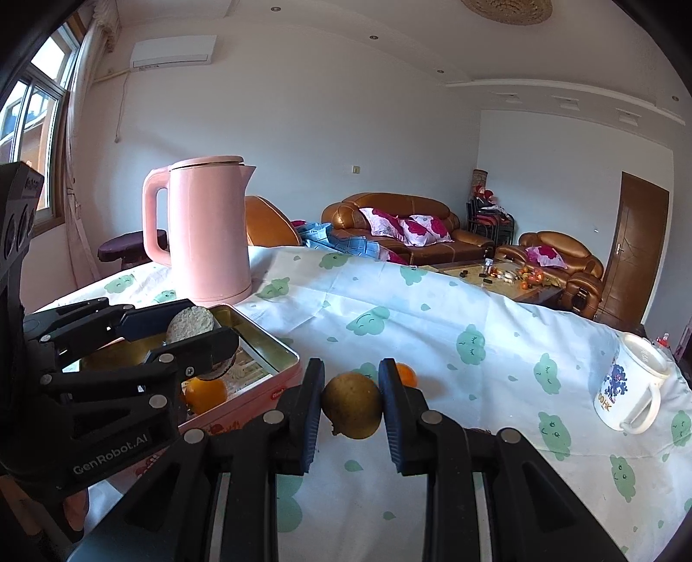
Prompt: If I drew a straight line from the spot at pixel (x=177, y=394) to the spot at pixel (x=334, y=415), how long would it be?
Options: 6.5 centimeters | 3.6 centimeters | 1.1 centimeters | 2.0 centimeters
Response: 6.5 centimeters

Prompt: If I drew a straight line from the spot at pixel (x=129, y=301) to the spot at pixel (x=556, y=262), how long would it be?
Options: 204.7 centimeters | 115.2 centimeters | 363.8 centimeters
Response: 363.8 centimeters

Prompt: If I drew a straight line from the spot at pixel (x=431, y=362) to the spot at pixel (x=208, y=330), how long would it be?
Options: 48.4 centimeters | 24.6 centimeters | 95.0 centimeters
Response: 24.6 centimeters

